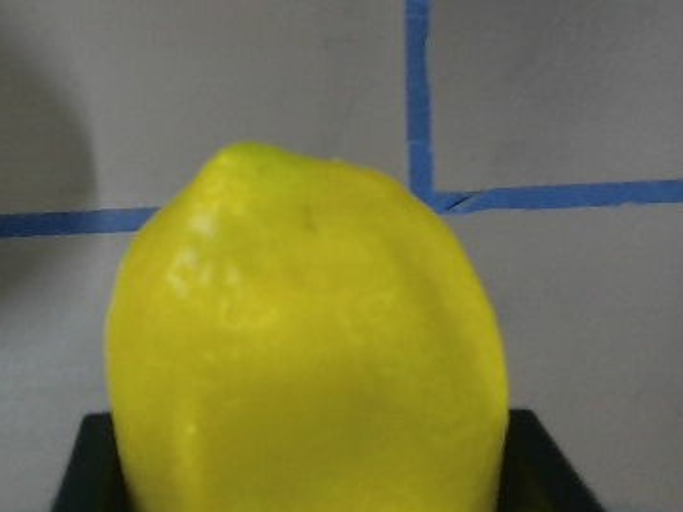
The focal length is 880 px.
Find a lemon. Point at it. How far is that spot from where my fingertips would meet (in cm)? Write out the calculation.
Where the fingertips would meet: pixel (305, 454), depth ~ 16.0 cm
Lemon: pixel (306, 372), depth ~ 13.2 cm
Ahead = object depth - fingertip depth = 13.2 - 16.0 = -2.8 cm
Right of the fingertips ~ -0.2 cm
Down from the fingertips ~ -2.2 cm
Straight-line distance = sqrt(ahead**2 + right**2 + down**2) = sqrt((-2.8)**2 + (-0.2)**2 + (-2.2)**2) = 3.6 cm
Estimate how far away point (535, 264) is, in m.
0.367
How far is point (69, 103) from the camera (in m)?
0.344
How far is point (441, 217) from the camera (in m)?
0.361
